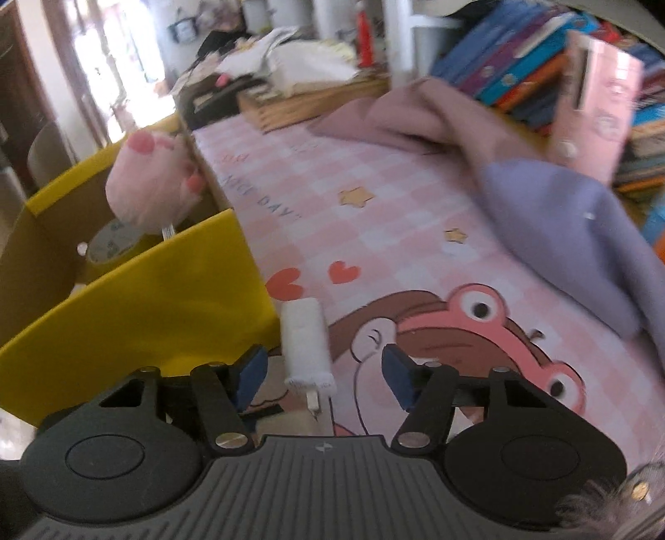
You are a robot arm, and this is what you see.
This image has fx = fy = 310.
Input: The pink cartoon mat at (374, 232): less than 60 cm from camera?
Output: yes
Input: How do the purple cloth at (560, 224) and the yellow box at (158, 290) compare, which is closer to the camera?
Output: yellow box
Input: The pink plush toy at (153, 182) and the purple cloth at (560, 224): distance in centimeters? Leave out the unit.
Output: 30.9
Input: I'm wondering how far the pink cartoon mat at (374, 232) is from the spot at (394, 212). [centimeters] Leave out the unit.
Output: 3.3
